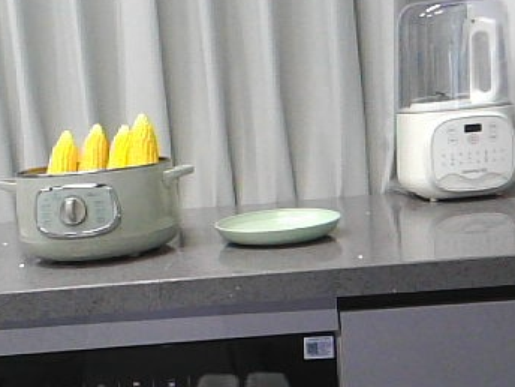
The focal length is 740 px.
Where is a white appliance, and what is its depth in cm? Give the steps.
Pixel: (455, 147)
Endpoints: (398, 96), (508, 96)
Span in the image = 508 - 398 = 110 px
Actual span ≈ 21.3 cm
Depth = focal length × actual span / span in the image = 740 × 21.3 / 110 = 143.3 cm
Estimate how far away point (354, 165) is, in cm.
155.1
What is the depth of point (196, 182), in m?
1.585
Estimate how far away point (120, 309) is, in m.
0.965
